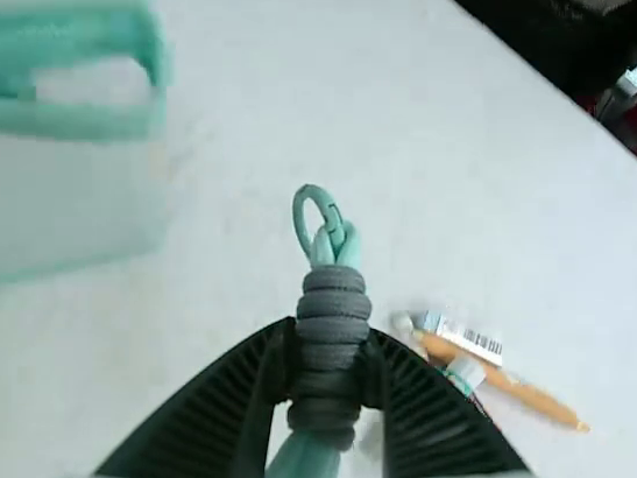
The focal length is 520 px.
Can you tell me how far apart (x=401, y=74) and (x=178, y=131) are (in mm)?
187

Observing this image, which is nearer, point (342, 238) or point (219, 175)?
point (342, 238)

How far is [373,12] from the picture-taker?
1.404ft

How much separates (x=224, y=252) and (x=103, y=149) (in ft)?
0.306

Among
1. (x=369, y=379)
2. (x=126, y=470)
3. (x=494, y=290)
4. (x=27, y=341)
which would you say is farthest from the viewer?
(x=494, y=290)

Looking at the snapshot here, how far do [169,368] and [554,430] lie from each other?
0.291 meters

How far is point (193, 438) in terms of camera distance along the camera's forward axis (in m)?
0.092

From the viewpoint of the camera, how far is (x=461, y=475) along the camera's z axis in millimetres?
84

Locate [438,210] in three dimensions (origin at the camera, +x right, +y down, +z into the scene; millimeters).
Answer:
(94, -22, 408)

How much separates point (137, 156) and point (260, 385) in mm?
256

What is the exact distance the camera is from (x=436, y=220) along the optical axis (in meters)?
0.405

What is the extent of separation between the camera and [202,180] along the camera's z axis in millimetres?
342

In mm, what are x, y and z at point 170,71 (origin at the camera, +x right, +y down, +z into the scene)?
(-96, -109, 353)

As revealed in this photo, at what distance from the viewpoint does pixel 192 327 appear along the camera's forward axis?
32.0 cm

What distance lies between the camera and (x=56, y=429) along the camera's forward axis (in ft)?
0.907

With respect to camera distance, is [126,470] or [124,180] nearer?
[126,470]

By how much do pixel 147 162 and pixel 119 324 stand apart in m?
0.100

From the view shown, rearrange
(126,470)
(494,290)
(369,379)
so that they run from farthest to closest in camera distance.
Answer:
1. (494,290)
2. (369,379)
3. (126,470)

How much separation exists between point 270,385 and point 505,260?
0.343 m

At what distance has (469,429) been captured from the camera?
0.309 ft

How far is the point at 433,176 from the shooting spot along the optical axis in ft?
1.360

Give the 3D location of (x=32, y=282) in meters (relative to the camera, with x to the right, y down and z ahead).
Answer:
(-0.156, 0.024, 0.295)
